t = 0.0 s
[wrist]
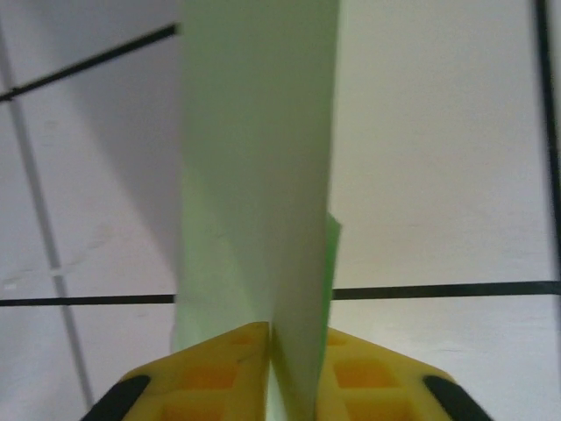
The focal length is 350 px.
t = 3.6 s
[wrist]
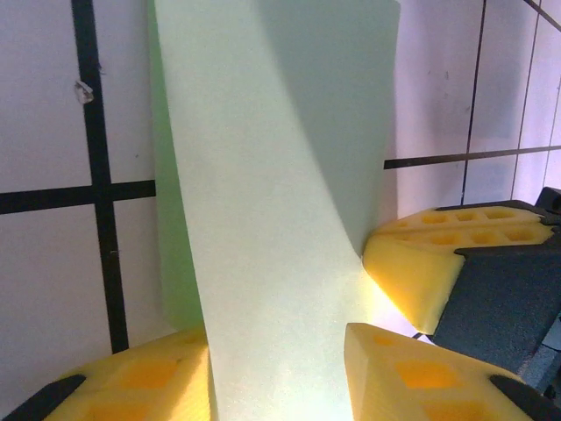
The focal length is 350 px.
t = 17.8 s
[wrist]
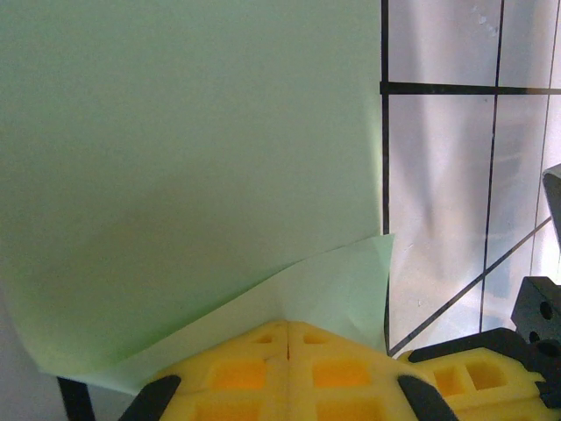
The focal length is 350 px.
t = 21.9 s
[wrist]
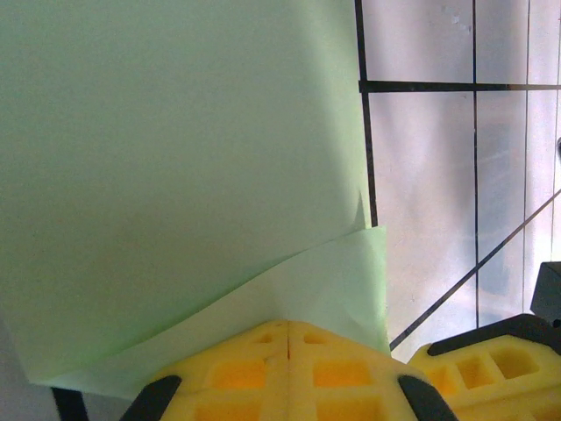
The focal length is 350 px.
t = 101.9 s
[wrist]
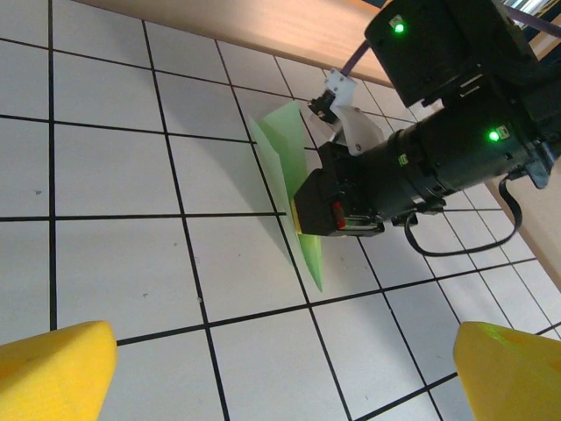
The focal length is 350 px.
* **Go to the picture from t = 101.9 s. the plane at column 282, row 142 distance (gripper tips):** 303 millimetres
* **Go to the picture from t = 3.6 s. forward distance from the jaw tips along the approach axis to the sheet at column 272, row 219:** 29 millimetres
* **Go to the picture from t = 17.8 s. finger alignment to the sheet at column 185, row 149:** 20 millimetres left, 52 millimetres up
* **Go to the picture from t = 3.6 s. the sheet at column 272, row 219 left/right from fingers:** 4 millimetres left
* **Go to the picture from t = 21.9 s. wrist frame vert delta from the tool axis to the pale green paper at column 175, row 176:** 47 millimetres up
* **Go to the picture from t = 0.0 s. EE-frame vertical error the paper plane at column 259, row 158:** 36 millimetres up
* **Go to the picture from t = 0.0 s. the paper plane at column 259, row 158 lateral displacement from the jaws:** 8 millimetres left
